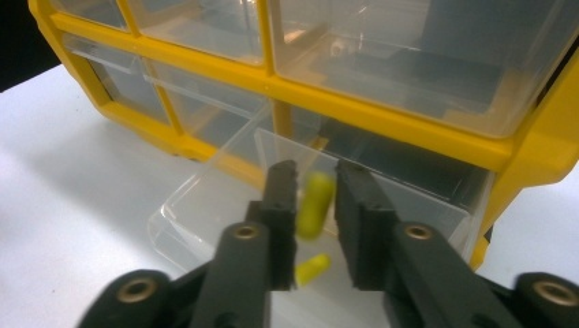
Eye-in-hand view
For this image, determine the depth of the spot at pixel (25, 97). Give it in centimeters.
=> 39.2
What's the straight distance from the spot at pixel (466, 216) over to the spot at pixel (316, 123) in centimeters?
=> 9.6
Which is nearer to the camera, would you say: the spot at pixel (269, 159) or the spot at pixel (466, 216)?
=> spot at pixel (466, 216)
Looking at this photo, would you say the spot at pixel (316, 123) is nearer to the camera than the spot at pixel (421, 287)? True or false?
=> false
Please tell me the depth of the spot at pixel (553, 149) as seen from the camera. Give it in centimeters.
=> 10.1
